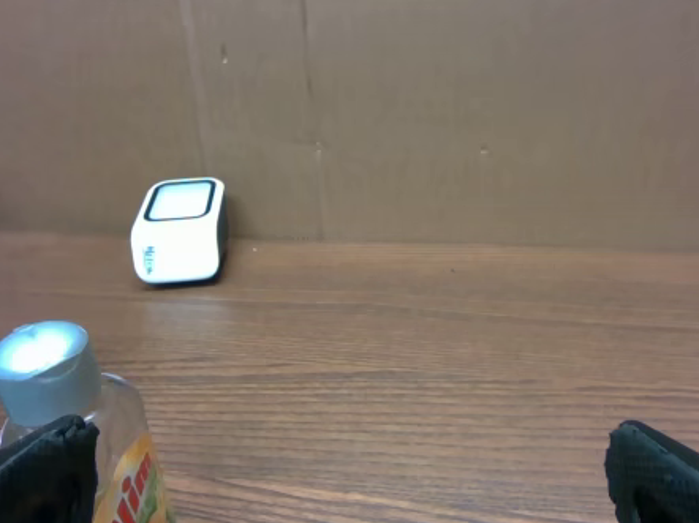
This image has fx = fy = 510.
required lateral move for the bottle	left
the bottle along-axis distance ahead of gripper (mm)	62
